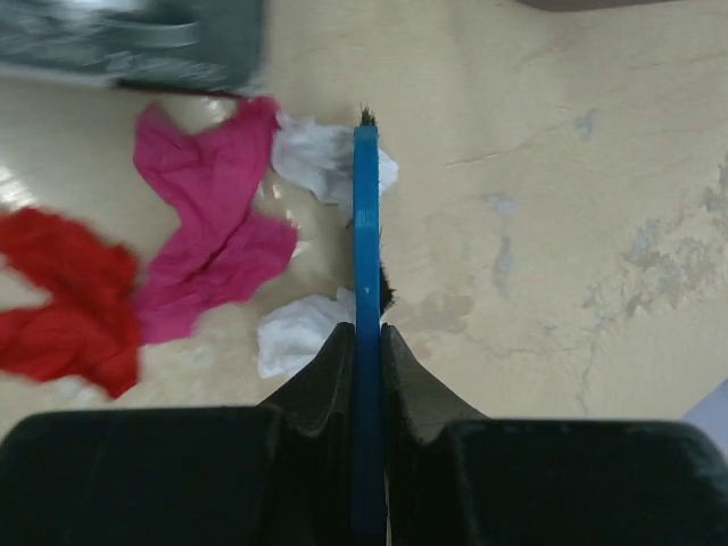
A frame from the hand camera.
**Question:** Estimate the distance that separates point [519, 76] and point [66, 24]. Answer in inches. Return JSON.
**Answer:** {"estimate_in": 7.8}

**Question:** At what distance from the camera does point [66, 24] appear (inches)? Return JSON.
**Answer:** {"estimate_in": 4.4}

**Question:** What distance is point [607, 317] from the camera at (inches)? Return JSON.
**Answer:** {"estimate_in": 13.1}

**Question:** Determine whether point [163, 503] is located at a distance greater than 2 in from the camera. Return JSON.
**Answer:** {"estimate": false}

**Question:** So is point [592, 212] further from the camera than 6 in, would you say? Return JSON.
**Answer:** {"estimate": true}

